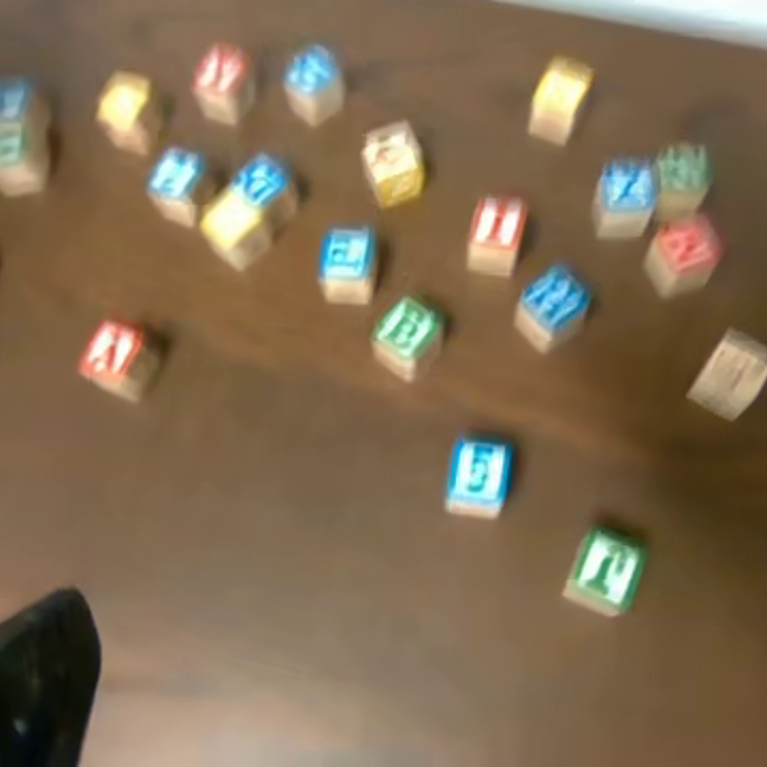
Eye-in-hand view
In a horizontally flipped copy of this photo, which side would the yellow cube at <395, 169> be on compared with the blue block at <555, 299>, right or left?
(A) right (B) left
A

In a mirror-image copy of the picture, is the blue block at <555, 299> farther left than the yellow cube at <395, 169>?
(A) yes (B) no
A

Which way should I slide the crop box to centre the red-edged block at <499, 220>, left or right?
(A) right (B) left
A

